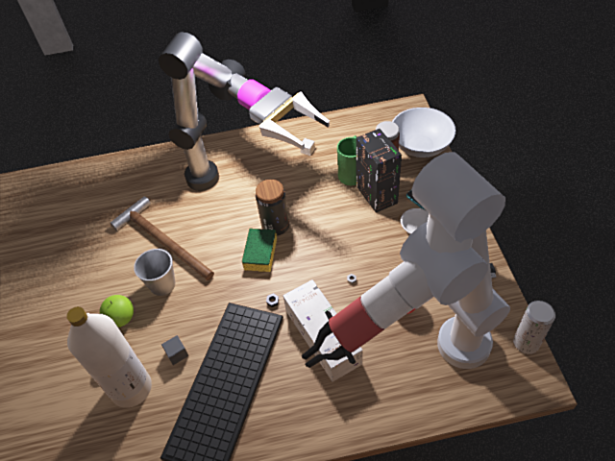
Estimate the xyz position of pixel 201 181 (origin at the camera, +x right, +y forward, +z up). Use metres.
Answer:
(-0.275, 1.560, 0.128)

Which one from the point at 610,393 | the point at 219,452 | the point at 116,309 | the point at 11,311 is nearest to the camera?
the point at 219,452

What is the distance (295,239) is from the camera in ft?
4.82

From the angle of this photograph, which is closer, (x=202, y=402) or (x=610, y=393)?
(x=202, y=402)

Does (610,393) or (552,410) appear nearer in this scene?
(552,410)

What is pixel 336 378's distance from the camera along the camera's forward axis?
1241mm

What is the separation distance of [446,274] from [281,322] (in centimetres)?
60.4

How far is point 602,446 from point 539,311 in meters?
1.17

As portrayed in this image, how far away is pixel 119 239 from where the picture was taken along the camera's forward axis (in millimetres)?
1505

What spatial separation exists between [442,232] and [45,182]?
1.24m

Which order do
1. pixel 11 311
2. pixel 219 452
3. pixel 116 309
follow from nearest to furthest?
pixel 219 452 → pixel 116 309 → pixel 11 311

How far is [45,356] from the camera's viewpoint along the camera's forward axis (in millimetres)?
1321

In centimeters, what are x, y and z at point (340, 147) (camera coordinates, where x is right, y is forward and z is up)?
(8.4, 152.8, 21.1)

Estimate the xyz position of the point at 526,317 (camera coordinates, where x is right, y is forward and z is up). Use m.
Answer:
(0.425, 1.171, -0.169)

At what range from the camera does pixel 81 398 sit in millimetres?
1257

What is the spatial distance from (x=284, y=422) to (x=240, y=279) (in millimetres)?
357

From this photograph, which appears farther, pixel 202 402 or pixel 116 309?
pixel 116 309

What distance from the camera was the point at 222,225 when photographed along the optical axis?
4.959 ft

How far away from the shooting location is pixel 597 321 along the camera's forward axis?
2302mm

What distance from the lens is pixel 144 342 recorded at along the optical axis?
1.33 m

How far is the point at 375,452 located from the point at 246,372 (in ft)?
0.99

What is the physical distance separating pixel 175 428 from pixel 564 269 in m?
1.83

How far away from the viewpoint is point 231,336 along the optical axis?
51.23 inches
